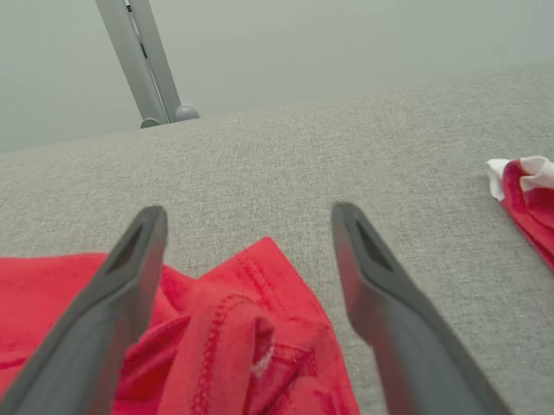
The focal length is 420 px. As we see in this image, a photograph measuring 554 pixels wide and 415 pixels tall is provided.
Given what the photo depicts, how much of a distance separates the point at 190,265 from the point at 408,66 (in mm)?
558

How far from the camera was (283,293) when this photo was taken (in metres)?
0.174

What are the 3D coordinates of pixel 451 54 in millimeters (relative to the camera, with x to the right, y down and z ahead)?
(257, -228, 640)

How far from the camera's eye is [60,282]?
0.617 feet

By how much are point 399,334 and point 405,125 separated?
24.1 cm

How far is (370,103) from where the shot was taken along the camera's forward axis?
336 millimetres

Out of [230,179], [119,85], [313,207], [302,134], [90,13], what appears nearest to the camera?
[313,207]

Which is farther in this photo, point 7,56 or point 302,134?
point 7,56

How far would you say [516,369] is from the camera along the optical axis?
0.154 meters

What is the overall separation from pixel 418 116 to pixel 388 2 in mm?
368

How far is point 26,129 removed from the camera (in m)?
0.682

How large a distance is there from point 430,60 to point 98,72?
0.509 m

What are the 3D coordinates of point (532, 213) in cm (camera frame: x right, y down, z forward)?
(11.5, 0.3, 20.2)

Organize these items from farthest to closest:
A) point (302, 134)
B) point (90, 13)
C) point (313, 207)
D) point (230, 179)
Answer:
point (90, 13) → point (302, 134) → point (230, 179) → point (313, 207)

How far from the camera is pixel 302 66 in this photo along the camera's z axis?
0.646m

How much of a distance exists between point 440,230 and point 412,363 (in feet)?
0.487

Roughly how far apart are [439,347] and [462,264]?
13.1 cm

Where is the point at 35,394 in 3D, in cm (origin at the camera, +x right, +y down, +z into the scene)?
(-3.5, 2.7, 5.9)

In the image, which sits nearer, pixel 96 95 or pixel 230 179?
pixel 230 179

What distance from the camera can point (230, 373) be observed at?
128 mm

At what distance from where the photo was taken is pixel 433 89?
0.344 meters

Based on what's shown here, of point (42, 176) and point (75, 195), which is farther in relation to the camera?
point (42, 176)

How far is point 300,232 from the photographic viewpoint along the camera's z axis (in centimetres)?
21.9
